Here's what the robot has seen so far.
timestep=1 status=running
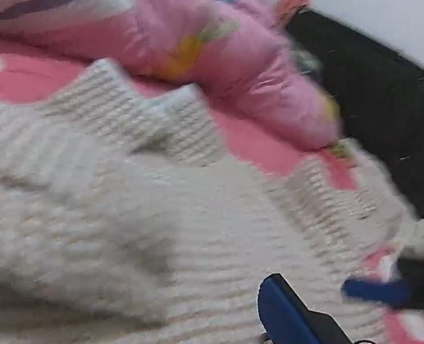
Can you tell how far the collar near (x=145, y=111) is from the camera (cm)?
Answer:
Around 42.6 centimeters
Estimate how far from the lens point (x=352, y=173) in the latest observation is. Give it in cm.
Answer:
Around 84.1 centimeters
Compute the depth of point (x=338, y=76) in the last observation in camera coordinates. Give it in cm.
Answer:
Around 126.7 centimeters
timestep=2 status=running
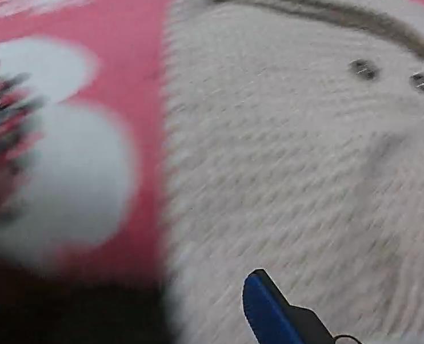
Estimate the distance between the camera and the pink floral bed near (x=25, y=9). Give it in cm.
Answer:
Around 28.4 centimeters
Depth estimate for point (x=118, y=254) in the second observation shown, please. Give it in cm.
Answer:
Around 20.6 centimeters
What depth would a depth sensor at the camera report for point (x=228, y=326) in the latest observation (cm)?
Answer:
Around 16.3 centimeters
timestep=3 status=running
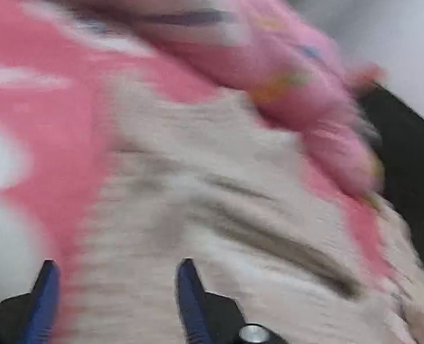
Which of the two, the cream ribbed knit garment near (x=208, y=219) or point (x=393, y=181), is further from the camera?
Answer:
Point (x=393, y=181)
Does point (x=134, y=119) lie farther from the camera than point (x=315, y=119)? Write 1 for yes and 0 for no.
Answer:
0
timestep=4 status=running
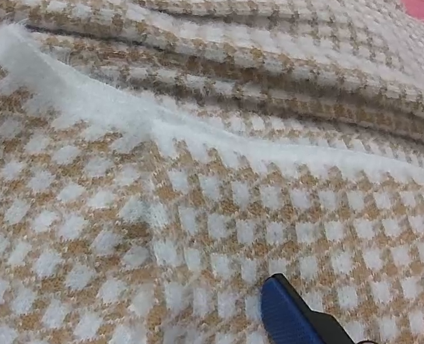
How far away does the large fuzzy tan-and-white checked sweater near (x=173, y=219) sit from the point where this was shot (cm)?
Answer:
Around 11.1 centimeters
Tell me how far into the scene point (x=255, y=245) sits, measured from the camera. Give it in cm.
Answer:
Around 11.6 centimeters
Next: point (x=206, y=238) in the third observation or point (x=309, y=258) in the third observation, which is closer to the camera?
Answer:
Point (x=206, y=238) in the third observation
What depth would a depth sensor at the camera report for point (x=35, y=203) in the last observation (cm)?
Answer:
Around 10.6 centimeters
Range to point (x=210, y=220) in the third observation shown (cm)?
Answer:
Around 31.8 centimeters
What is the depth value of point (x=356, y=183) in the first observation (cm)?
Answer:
Around 80.8 centimeters
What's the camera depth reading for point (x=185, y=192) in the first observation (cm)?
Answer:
Around 36.6 centimeters
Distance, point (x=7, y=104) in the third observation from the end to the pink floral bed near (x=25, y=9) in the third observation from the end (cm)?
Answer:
Around 14.1 centimeters
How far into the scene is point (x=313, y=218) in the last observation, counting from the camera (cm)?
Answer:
Around 12.4 centimeters
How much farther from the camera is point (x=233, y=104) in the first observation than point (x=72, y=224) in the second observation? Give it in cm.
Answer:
61.9 centimeters
